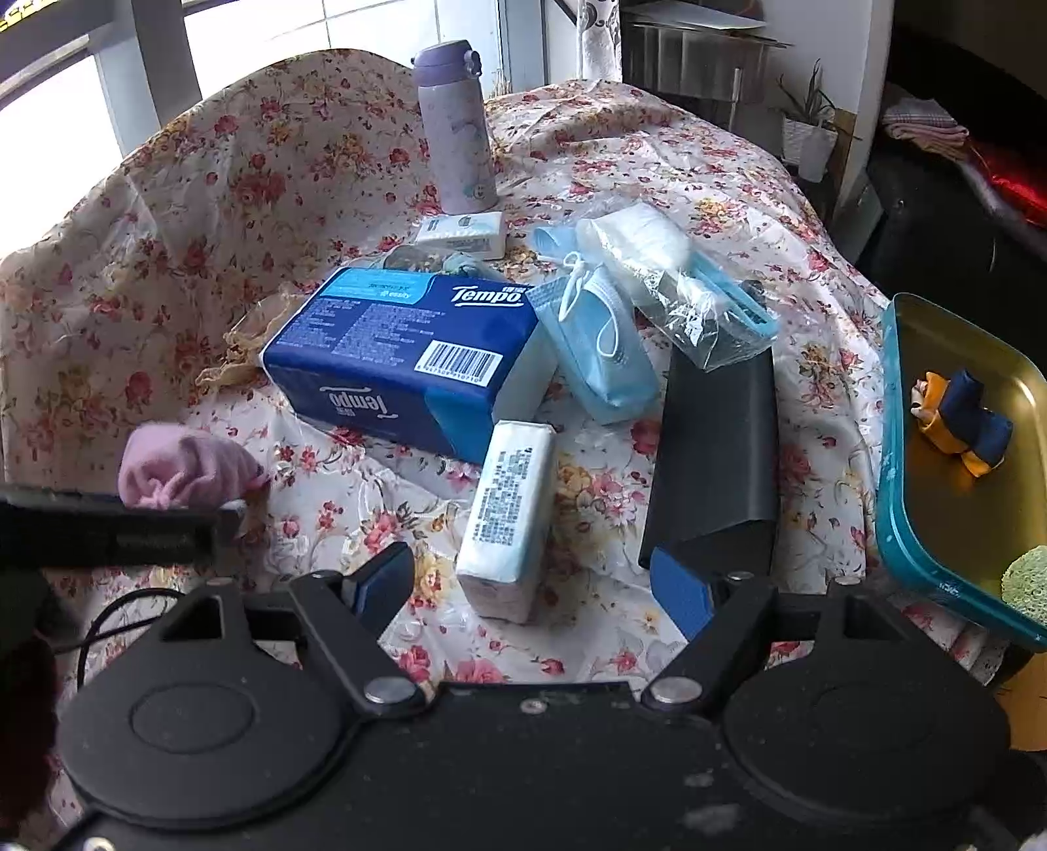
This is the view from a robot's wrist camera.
**Question:** From the camera's view, the space between the pink soft pouch and the white-and-blue tissue pack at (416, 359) lies on which side of the pink soft pouch, left or right?
**Answer:** right

**Question:** Does the pink soft pouch lie within pixel columns 0 to width / 2?
**Answer:** yes

**Question:** Which vertical rule-of-thirds line is the tin tray at (936, 503) nearer to: left or right?
**Answer:** right

**Question:** If you were moving the tin tray at (936, 503) instead, would you move it right or left, as the camera sees it, to put it dead centre?
**Answer:** left

